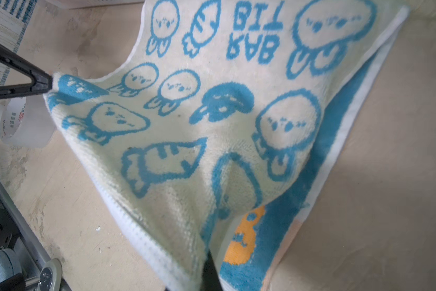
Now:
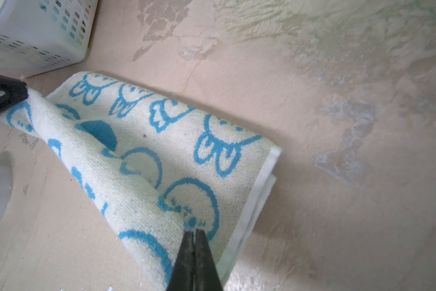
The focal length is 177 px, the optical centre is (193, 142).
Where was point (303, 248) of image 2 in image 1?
[392, 285]
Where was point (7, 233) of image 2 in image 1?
[51, 160]
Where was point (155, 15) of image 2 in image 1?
out of view
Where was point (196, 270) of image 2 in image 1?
on the gripper
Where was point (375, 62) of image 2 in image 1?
out of view
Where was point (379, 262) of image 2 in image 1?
out of view
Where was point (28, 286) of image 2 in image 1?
[68, 213]
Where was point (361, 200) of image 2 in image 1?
out of view
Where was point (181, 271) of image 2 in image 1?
on the gripper
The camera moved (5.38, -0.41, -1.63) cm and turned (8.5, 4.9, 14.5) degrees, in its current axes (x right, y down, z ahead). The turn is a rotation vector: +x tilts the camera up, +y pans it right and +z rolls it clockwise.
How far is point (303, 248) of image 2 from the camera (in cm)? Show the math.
In image 1: (392, 285)
Lens distortion: small, but non-square pixels can throw off triangulation
Depth by eye: about 12.4 cm
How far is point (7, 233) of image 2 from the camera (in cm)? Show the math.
In image 1: (51, 160)
Lens distortion: small, but non-square pixels can throw off triangulation
Depth by eye: about 28.5 cm
